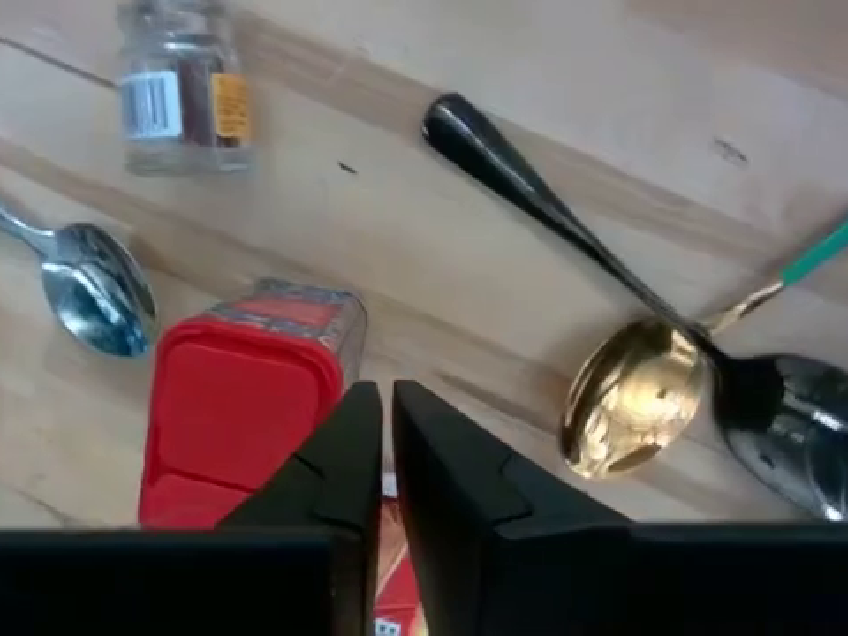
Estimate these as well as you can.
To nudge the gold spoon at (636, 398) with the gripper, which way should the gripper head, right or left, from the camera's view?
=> right
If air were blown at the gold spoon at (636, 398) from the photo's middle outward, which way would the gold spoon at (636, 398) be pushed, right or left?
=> right
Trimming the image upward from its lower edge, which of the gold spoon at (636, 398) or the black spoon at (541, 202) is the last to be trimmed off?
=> the black spoon
